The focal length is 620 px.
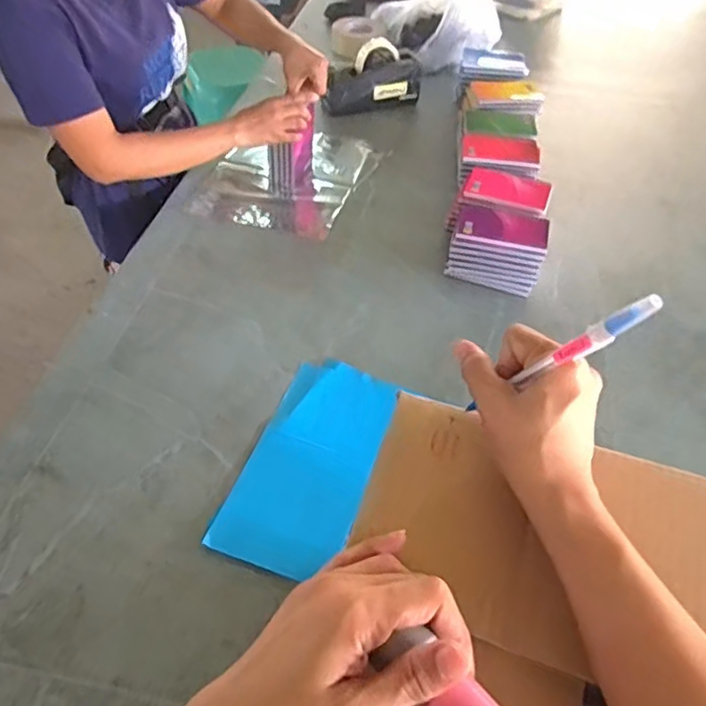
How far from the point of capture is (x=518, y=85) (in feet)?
4.43

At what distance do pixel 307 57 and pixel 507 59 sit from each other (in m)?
0.61

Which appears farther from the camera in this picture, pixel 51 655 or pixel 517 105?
pixel 517 105

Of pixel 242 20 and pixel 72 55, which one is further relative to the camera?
pixel 242 20

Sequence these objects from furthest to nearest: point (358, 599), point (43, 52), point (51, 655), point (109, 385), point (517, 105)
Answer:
point (517, 105) → point (43, 52) → point (109, 385) → point (51, 655) → point (358, 599)

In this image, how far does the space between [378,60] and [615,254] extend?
676mm

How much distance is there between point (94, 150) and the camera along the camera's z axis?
960mm

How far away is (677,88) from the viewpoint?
1.57 m

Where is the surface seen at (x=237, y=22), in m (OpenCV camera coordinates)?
(-0.224, -0.638, 1.194)

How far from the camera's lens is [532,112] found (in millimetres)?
1252

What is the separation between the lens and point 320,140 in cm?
143.6

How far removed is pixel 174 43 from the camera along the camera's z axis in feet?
3.61

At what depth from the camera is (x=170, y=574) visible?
64.0 centimetres

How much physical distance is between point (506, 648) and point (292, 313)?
26.26 inches

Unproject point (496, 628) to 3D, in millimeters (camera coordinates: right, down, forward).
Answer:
(77, 148, 333)

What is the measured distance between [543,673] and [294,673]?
0.457ft

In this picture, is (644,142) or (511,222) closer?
(511,222)

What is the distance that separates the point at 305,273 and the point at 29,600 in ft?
1.93

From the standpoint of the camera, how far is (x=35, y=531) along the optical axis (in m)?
0.67

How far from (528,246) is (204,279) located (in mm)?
501

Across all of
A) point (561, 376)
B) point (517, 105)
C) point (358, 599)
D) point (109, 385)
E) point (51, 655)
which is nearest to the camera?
point (358, 599)

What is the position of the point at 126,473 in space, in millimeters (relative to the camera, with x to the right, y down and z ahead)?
(-259, 138, 715)

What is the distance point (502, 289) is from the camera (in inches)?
36.74
